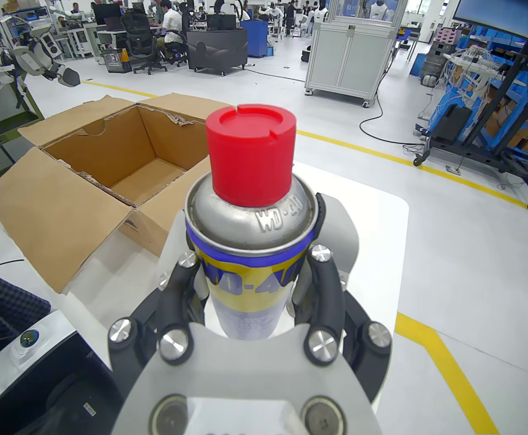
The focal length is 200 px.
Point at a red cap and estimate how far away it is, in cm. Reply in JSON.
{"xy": [250, 139], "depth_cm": 6.1}
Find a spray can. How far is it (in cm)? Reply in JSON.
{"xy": [252, 216], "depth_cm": 7.6}
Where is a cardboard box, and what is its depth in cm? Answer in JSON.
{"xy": [109, 163], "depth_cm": 46.7}
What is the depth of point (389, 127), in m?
2.146
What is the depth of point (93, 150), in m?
0.426
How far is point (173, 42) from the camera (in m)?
3.596
